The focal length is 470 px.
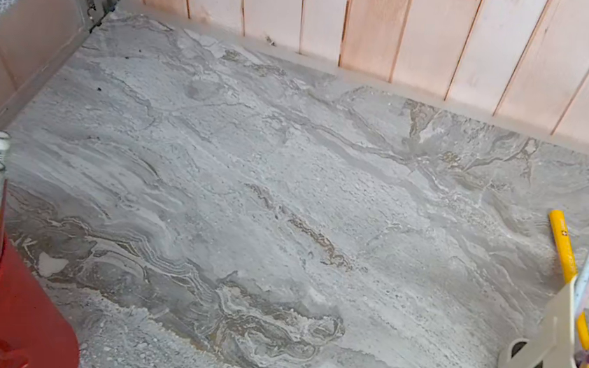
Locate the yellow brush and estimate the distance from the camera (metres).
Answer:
[562, 248], 0.400 metres

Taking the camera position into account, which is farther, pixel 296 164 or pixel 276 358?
pixel 296 164

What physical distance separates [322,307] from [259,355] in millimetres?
62

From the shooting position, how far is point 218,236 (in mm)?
412

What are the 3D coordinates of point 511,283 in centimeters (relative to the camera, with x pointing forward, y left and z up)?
(39.3, -19.5, -8.4)

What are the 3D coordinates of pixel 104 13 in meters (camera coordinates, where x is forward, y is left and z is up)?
(0.596, 0.200, 0.168)

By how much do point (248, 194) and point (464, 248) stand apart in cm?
20.3

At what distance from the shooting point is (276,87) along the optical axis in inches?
21.00

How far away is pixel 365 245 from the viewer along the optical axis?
1.350 feet

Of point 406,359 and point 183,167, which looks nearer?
point 406,359

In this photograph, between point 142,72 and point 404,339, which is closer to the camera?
point 404,339

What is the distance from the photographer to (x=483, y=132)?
0.513m

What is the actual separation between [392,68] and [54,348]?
1.442ft

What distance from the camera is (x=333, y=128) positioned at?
50.1 cm

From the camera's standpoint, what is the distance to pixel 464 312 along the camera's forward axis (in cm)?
37.3

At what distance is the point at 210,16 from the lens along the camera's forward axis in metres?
0.620

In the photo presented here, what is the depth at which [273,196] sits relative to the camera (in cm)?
44.2

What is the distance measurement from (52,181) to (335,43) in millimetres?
327
